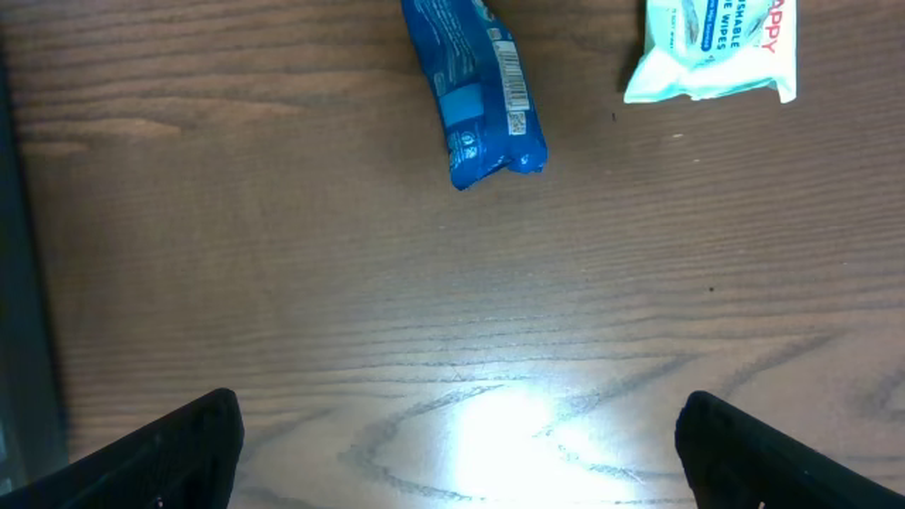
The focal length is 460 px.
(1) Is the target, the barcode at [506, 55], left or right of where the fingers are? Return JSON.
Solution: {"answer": "right"}
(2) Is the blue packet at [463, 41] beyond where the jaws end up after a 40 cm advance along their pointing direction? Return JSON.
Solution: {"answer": false}
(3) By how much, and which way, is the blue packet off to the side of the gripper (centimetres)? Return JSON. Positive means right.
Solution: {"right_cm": 0.4}
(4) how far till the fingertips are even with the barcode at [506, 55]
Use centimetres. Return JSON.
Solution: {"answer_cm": 18.3}
